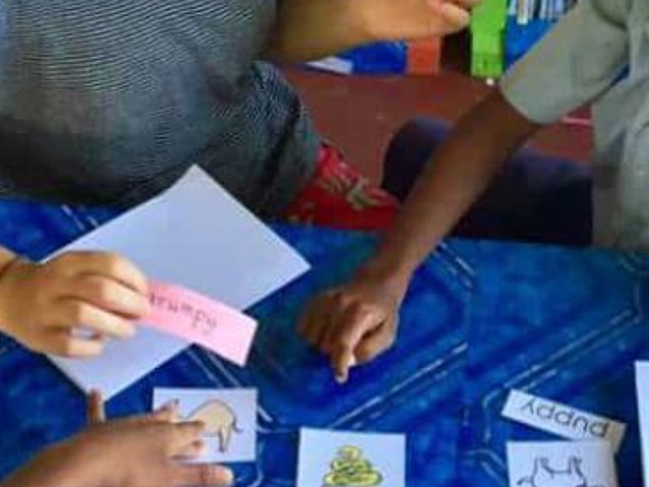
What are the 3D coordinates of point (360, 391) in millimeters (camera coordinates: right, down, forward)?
(28, 115, 1096)

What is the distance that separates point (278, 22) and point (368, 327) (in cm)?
39

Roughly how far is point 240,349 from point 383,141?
1333 mm

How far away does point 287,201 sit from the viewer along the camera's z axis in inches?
58.1

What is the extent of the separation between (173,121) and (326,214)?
0.22 m

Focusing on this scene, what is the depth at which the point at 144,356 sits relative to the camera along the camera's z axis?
3.62 ft

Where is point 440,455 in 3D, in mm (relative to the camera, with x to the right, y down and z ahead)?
(87, 159, 1058)

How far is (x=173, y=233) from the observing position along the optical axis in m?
1.18

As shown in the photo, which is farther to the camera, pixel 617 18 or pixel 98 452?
pixel 617 18

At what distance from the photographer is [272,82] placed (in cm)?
144

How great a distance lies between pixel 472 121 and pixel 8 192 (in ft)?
1.48

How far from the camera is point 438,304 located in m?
1.15

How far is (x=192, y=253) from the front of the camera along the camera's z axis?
117 cm

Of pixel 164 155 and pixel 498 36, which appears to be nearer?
pixel 164 155

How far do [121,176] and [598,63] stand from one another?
0.46m

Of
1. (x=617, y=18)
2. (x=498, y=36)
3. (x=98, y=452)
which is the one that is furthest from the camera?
(x=498, y=36)

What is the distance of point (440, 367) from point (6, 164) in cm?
49

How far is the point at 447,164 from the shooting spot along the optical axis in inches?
48.8

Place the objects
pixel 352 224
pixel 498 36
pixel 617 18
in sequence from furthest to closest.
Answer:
pixel 498 36
pixel 352 224
pixel 617 18

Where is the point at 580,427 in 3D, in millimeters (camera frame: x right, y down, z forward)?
(196, 141, 1074)

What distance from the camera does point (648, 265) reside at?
3.85 ft

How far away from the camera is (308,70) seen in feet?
8.08
